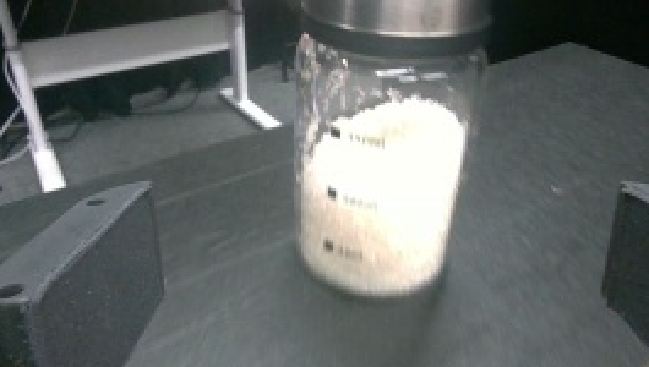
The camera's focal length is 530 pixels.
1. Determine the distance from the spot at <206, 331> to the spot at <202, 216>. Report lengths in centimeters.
11.5 centimeters.
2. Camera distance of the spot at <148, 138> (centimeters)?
197.7 centimeters.
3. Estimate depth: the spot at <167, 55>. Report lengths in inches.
77.3 inches.
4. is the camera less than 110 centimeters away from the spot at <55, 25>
No.
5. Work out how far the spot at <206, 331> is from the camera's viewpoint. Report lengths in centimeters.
31.7 centimeters.
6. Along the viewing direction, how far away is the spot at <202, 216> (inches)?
16.2 inches.
